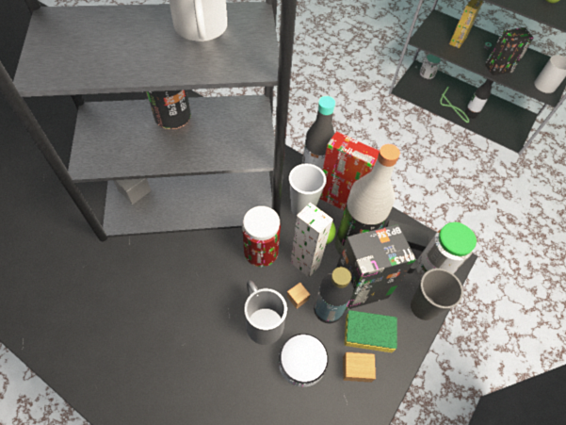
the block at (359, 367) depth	29.7 inches
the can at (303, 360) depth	29.7 inches
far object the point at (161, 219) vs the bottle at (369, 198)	the point at (161, 219)
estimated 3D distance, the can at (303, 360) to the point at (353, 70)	68.0 inches
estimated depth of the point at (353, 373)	29.5 inches
